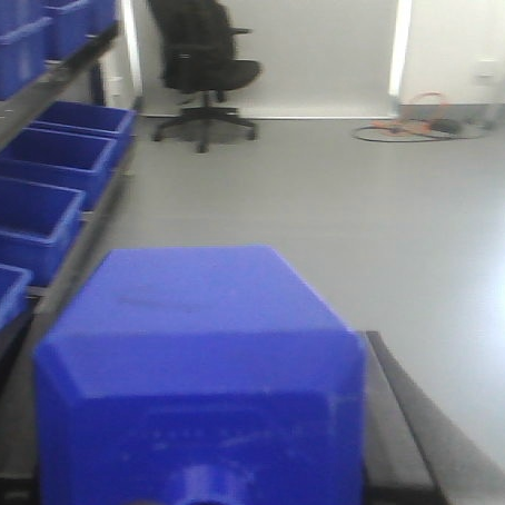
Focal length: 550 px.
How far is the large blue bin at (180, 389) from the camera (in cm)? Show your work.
True size ≈ 4.4 cm
Edges: (36, 389), (363, 389)
Size in pixels = 363 − 36 = 327 px
Depth = focal length × true size ÷ size in pixels = 550 × 4.4 ÷ 327 = 7.4 cm
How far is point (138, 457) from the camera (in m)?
0.07
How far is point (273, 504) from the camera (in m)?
0.07
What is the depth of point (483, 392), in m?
1.44
